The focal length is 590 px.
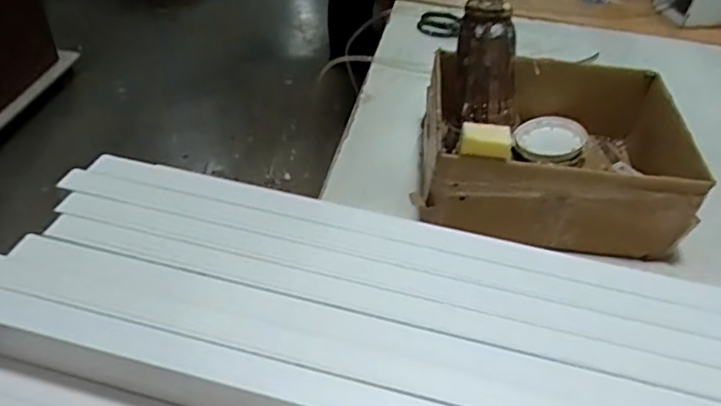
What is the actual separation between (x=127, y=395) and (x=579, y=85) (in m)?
0.69

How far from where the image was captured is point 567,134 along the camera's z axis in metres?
0.85

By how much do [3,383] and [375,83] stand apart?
70.8 centimetres

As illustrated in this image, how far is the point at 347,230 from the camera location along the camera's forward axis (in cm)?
47.3

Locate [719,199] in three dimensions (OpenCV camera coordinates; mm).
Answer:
(522, -4, 845)

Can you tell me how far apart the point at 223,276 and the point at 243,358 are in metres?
0.07

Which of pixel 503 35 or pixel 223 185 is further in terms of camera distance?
pixel 503 35

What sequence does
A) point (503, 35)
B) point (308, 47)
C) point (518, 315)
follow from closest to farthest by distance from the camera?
point (518, 315) < point (503, 35) < point (308, 47)

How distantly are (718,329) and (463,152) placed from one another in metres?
0.30

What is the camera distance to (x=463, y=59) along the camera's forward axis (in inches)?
27.32

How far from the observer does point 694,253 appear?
2.464ft

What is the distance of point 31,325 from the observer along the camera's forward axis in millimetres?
396

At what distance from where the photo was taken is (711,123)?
3.127ft

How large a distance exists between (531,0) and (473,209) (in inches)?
28.20

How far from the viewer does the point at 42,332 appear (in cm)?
39.4

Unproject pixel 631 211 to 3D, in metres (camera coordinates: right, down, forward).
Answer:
(0.306, 0.009, 0.657)

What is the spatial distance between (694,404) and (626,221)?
327mm

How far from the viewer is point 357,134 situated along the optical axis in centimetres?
87.2

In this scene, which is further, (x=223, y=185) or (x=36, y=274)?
(x=223, y=185)

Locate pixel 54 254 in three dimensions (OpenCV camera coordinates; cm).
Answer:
(-23.3, 3.9, 44.8)

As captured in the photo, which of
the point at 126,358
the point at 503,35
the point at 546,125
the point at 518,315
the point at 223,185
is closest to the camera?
the point at 126,358

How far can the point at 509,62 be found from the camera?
0.68 meters

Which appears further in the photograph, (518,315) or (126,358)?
(518,315)
